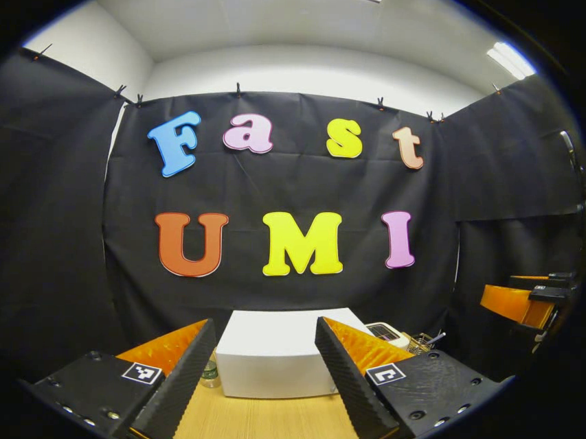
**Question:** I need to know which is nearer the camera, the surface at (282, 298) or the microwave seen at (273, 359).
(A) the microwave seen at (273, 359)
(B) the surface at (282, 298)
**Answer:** (A) the microwave seen at (273, 359)

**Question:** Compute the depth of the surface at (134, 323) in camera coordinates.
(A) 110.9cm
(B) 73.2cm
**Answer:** (B) 73.2cm

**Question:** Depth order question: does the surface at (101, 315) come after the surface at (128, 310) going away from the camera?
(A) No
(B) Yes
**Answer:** (A) No

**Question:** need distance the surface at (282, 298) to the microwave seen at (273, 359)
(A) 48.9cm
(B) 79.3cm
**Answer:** (A) 48.9cm

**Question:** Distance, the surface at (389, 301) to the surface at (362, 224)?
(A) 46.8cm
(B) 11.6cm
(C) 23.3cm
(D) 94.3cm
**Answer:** (A) 46.8cm

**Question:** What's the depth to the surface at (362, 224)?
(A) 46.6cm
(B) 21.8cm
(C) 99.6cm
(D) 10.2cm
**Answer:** (C) 99.6cm

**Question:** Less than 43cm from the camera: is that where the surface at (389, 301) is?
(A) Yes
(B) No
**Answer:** (B) No

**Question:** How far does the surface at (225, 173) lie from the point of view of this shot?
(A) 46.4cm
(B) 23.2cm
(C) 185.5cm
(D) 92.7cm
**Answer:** (D) 92.7cm

